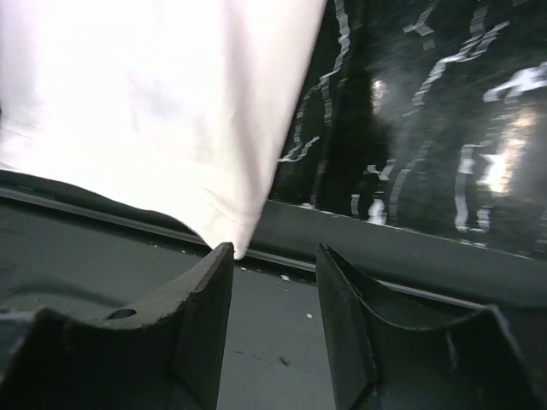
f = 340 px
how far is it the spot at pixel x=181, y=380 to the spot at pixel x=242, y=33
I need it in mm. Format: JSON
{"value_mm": 135}
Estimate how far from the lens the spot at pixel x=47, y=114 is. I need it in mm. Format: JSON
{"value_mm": 167}
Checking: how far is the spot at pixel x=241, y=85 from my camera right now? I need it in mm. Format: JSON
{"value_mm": 152}
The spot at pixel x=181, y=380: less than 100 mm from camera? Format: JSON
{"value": true}
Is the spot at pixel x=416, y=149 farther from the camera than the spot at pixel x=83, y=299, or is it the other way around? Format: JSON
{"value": "spot at pixel x=83, y=299"}
